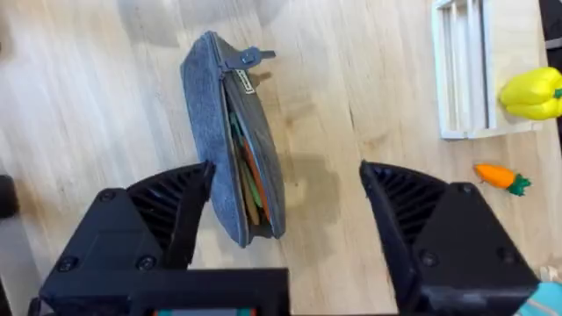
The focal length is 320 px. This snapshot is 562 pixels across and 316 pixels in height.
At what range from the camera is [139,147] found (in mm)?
383

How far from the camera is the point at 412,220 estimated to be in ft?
0.448

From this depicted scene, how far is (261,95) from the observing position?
0.407 metres

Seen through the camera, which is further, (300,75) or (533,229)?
(533,229)

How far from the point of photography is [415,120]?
447 millimetres

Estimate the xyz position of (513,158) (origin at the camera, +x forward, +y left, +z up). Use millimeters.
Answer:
(482, -344, -7)

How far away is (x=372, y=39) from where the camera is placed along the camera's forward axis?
0.431 m

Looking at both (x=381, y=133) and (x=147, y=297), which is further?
(x=381, y=133)

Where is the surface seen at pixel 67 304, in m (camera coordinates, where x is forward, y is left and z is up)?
(0.101, 0.069, -0.048)

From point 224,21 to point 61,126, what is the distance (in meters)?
0.226

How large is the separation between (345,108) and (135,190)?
322 millimetres

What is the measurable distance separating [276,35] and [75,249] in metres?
0.350

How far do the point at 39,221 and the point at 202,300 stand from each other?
37.5cm

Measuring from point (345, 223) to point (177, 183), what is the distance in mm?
311

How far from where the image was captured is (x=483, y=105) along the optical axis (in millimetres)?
417

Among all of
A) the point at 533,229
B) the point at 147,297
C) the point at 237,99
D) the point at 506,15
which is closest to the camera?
the point at 147,297

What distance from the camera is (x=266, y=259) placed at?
415 millimetres

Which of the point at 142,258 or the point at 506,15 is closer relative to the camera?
the point at 142,258

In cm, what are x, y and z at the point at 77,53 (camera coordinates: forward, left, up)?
(36.8, 23.8, 11.6)

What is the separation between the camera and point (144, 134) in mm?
384

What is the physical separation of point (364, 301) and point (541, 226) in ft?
1.004

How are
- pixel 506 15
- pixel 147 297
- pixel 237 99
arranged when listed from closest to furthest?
pixel 147 297, pixel 237 99, pixel 506 15

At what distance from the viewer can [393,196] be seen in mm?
156
